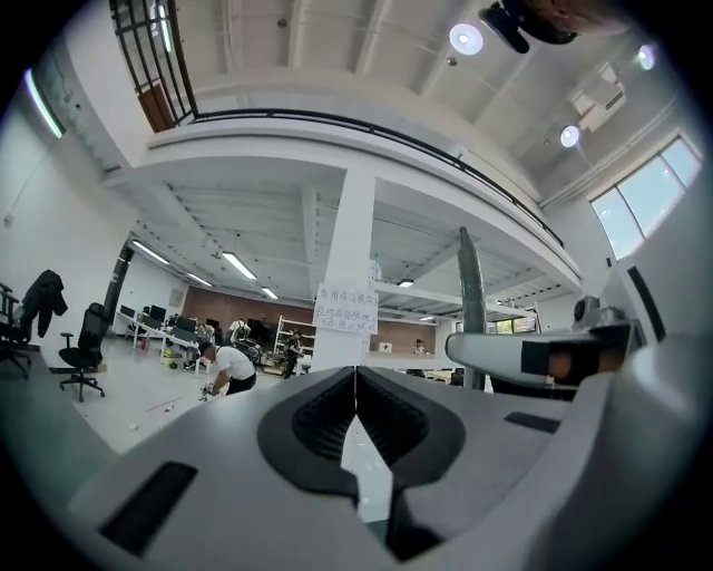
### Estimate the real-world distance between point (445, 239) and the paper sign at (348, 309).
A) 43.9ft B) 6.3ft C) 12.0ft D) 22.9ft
B) 6.3ft

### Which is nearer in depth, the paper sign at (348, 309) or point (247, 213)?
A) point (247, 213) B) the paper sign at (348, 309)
B) the paper sign at (348, 309)

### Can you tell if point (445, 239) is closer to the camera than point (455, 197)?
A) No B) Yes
A) No

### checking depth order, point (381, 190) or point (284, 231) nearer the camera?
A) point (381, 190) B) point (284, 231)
A) point (381, 190)

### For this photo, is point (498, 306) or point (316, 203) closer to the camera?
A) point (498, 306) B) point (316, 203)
A) point (498, 306)

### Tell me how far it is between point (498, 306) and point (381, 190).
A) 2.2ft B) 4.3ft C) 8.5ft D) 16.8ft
B) 4.3ft

